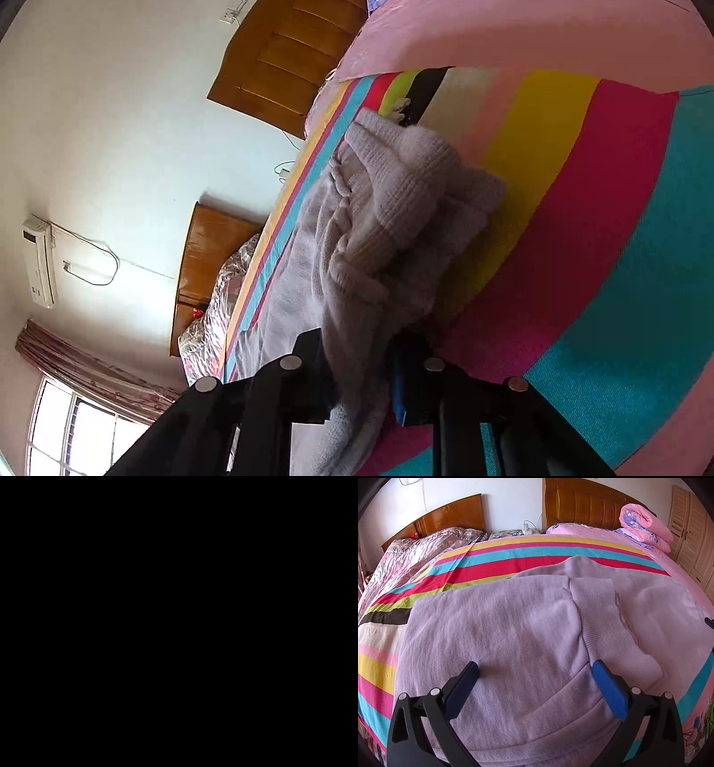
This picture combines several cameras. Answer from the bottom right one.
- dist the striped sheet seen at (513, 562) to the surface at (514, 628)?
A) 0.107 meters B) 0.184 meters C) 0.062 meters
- B) 0.184 meters
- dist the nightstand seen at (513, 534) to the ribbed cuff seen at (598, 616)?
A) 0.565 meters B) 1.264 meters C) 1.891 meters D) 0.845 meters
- B) 1.264 meters
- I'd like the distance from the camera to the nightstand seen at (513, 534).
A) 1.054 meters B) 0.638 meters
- A) 1.054 meters
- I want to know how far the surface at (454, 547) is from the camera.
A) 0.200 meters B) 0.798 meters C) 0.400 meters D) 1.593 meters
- B) 0.798 meters
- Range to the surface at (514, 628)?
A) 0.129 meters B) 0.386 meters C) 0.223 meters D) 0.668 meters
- A) 0.129 meters
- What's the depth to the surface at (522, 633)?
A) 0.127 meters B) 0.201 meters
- A) 0.127 meters
